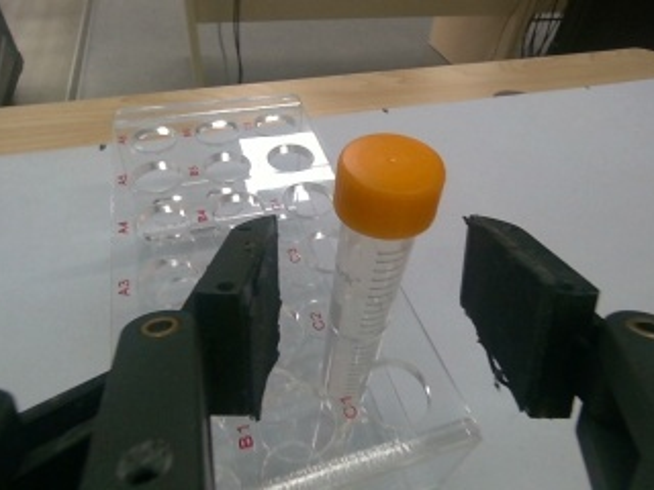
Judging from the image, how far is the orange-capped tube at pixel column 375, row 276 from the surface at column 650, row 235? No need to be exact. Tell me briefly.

My estimate is 25cm.

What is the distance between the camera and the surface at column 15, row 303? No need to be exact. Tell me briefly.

About 20cm.

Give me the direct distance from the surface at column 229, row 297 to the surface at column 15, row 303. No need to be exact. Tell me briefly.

About 18cm apart.

